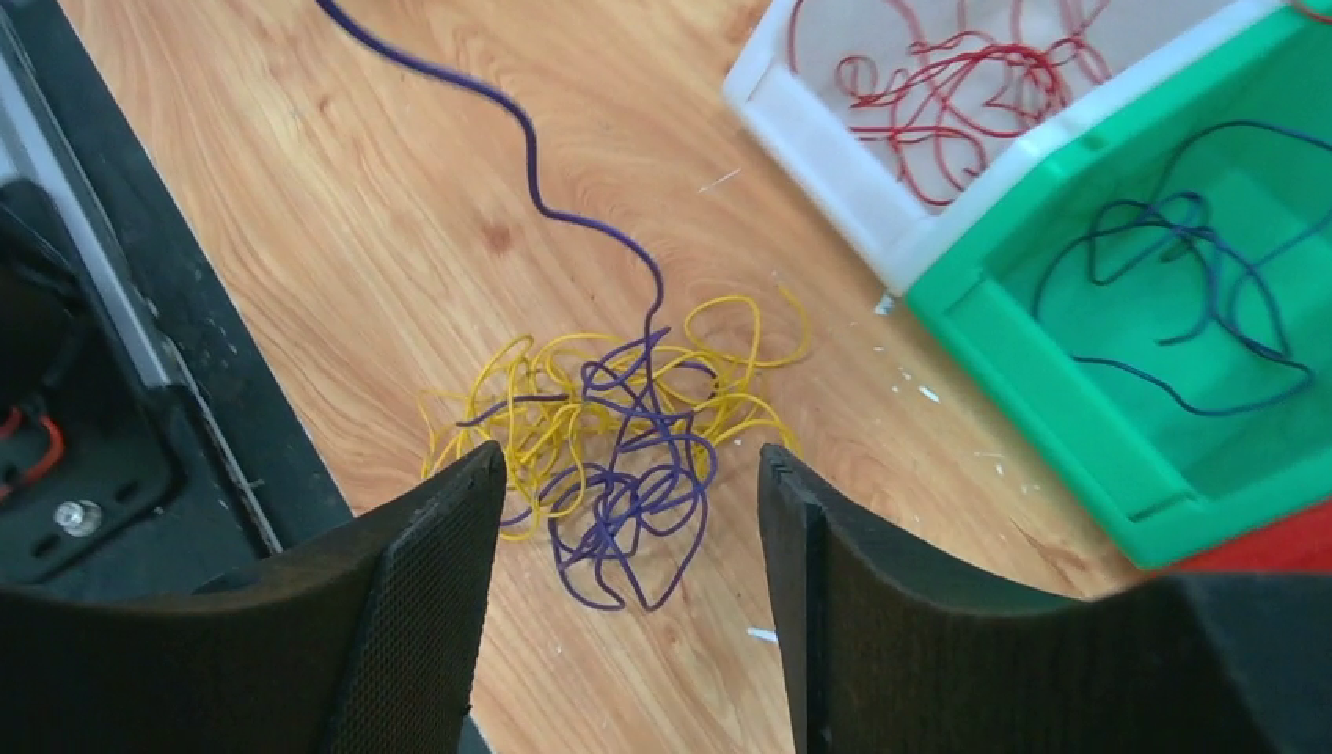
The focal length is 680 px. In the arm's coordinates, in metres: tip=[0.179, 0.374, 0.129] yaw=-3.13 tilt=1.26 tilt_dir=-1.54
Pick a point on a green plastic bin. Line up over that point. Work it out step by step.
Green plastic bin: at (1122, 432)
Going straight down, the gripper lands at: (665, 540)
Gap right in the image ≈ 0.148 m
Gap up in the image ≈ 0.025 m
Image right, in the arm's axes = (cos(yaw), sin(yaw)) = (cos(-3.13), sin(-3.13)) = (-1.000, -0.012)
Image up, in the arm's axes = (-sin(yaw), cos(yaw)) = (0.012, -1.000)
Move = gap right × image right + gap up × image up = 0.148 × (-1.000, -0.012) + 0.025 × (0.012, -1.000) = (-0.148, -0.027) m
New position = tip + move = (0.179, 0.374) + (-0.148, -0.027) = (0.031, 0.347) m
Distance to move = √((-0.148)² + (-0.027)²) = 0.150 m
Lined up to begin with (within 0.02 m)? 0.150 ≥ 0.02, so no
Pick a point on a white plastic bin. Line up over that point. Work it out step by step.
White plastic bin: at (867, 197)
Going straight down, the gripper lands at: (665, 540)
Gap right in the image ≈ 0.079 m
Gap up in the image ≈ 0.120 m
Image right, in the arm's axes = (cos(yaw), sin(yaw)) = (cos(-3.13), sin(-3.13)) = (-1.000, -0.012)
Image up, in the arm's axes = (-sin(yaw), cos(yaw)) = (0.012, -1.000)
Move = gap right × image right + gap up × image up = 0.079 × (-1.000, -0.012) + 0.120 × (0.012, -1.000) = (-0.078, -0.121) m
New position = tip + move = (0.179, 0.374) + (-0.078, -0.121) = (0.101, 0.253) m
Distance to move = √((-0.078)² + (-0.121)²) = 0.144 m
Lined up to begin with (within 0.02 m)? 0.144 ≥ 0.02, so no
